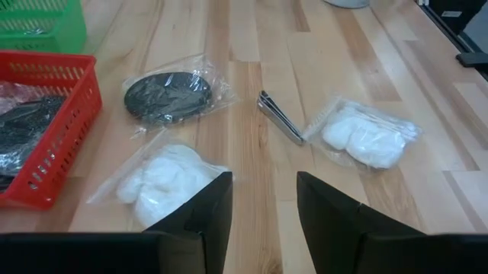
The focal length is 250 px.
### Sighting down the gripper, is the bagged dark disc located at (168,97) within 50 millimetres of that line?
No.

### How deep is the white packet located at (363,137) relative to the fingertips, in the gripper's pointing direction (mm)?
About 139 millimetres.

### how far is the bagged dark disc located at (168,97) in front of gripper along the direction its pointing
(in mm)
About 188 millimetres.

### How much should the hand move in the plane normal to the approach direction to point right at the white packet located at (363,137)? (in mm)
Right: 108 millimetres / down: 28 millimetres.

